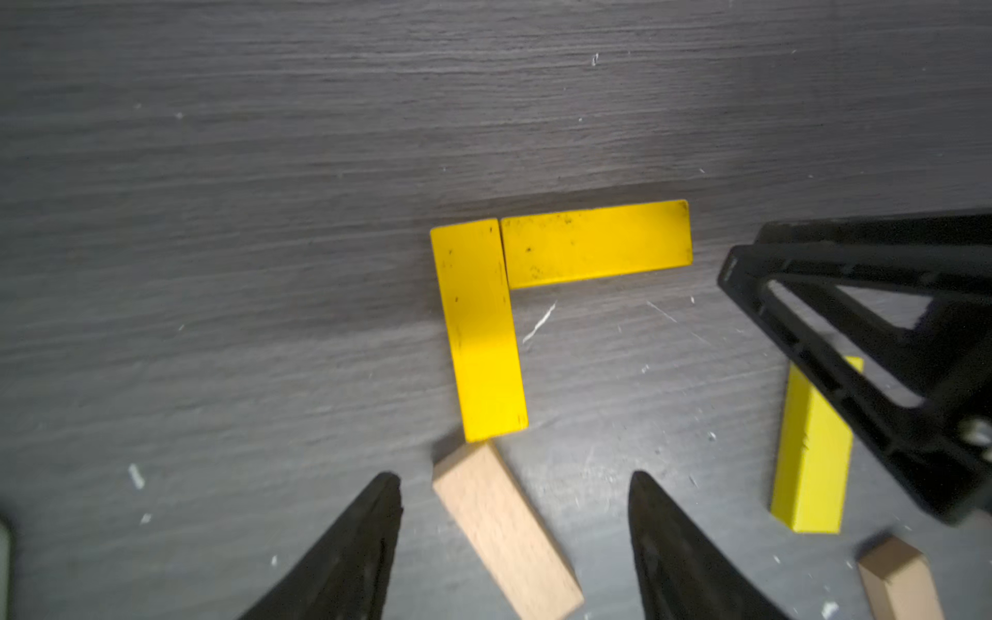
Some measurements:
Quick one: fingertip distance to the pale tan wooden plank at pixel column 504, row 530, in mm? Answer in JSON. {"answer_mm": 76}
